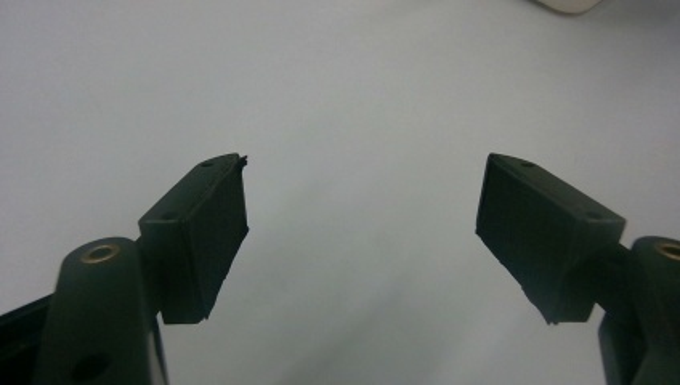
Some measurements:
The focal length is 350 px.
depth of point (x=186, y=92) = 9 in.
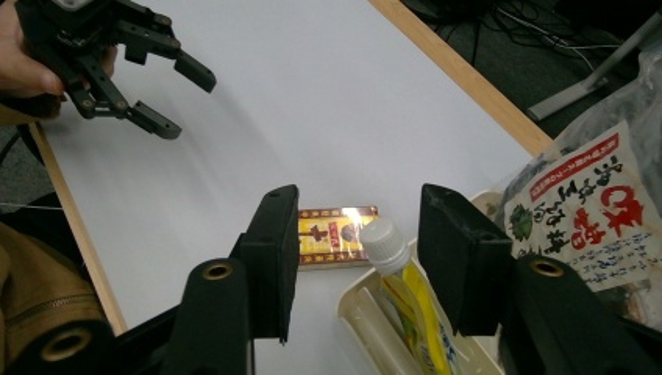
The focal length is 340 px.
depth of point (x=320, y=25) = 21 in.
